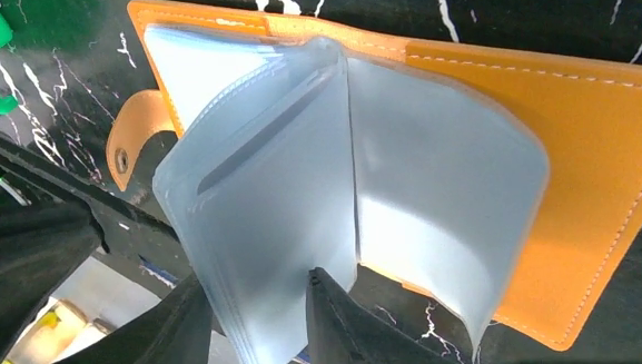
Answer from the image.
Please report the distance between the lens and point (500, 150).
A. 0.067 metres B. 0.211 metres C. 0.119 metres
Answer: C. 0.119 metres
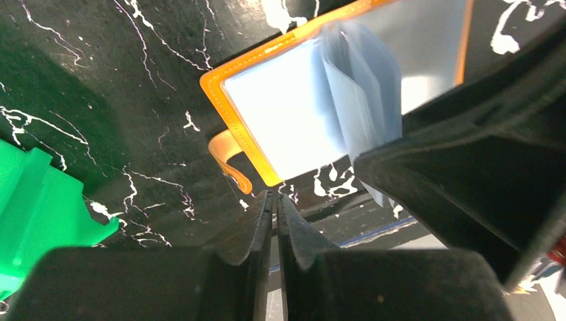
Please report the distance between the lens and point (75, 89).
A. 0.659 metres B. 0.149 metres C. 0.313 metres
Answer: B. 0.149 metres
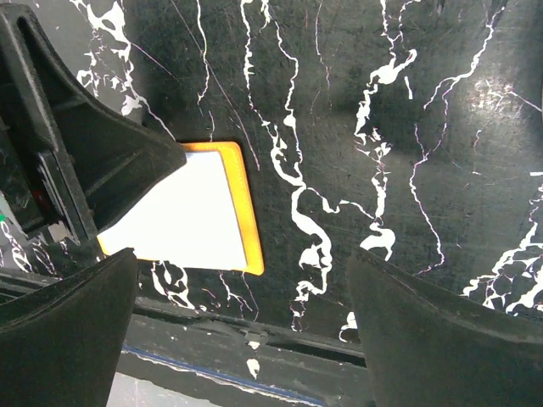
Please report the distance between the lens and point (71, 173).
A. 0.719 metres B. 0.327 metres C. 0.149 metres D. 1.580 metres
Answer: C. 0.149 metres
